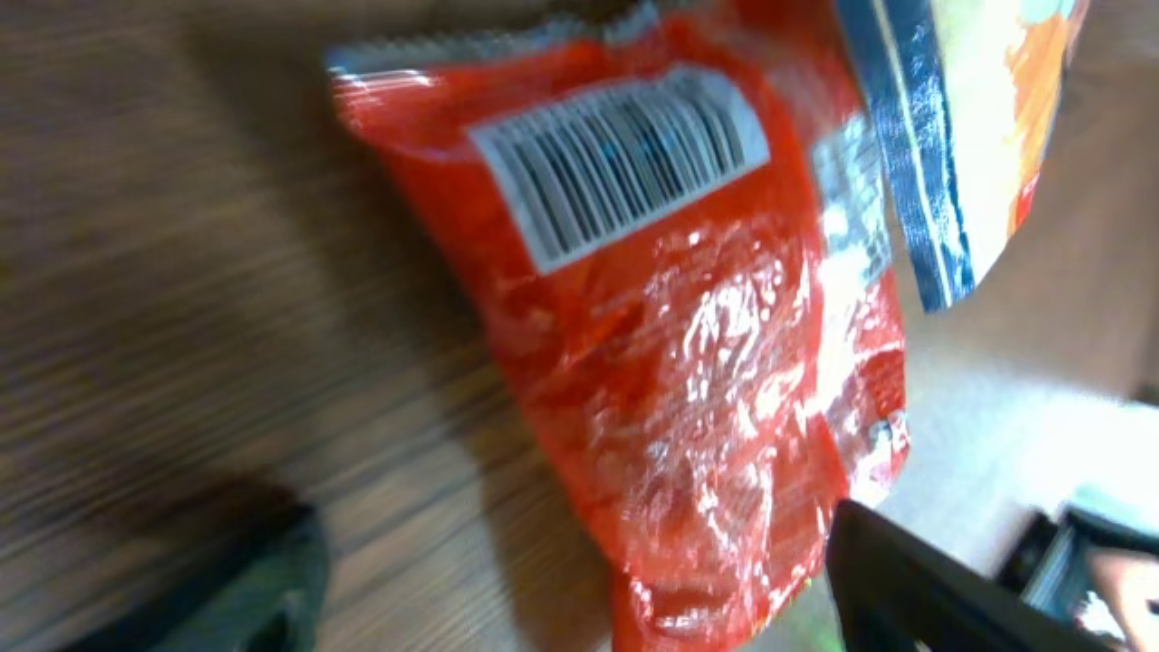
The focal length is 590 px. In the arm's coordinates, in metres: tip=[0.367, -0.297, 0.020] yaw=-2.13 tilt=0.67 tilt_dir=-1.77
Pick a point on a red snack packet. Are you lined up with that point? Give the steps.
Red snack packet: at (629, 162)
Where the gripper would land, going straight down: (490, 467)
Gap right in the image ≈ 0.007 m
Gap up in the image ≈ 0.059 m
Image right, in the arm's axes = (cos(yaw), sin(yaw)) = (cos(-2.13), sin(-2.13)) = (-0.531, -0.848)
Image up, in the arm's axes = (-sin(yaw), cos(yaw)) = (0.848, -0.531)
Move = gap right * image right + gap up * image up = 0.007 * (-0.531, -0.848) + 0.059 * (0.848, -0.531) = (0.046, -0.037) m
Goal = tip + move = (0.367, -0.297) + (0.046, -0.037) = (0.413, -0.334) m
Distance to move = sqrt(0.046^2 + (-0.037)^2) = 0.059 m
Lined up (within 0.02 m)? 0.059 >= 0.02, so no
